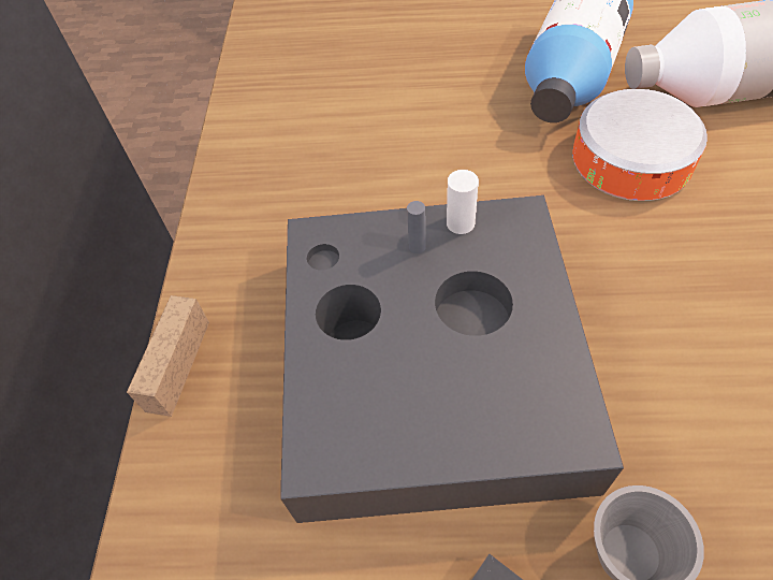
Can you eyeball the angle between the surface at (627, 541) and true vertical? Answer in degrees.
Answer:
90
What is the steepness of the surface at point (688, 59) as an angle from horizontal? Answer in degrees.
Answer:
58
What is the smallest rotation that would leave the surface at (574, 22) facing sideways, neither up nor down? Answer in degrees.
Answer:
85
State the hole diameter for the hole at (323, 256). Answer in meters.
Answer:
0.02
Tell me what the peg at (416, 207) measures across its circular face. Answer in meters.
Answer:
0.01
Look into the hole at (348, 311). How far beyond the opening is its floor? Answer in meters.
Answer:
0.04
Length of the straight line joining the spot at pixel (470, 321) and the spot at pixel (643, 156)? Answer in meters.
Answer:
0.17
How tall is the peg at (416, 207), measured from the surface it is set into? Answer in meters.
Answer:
0.03
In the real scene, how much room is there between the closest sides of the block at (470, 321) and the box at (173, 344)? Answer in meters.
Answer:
0.06
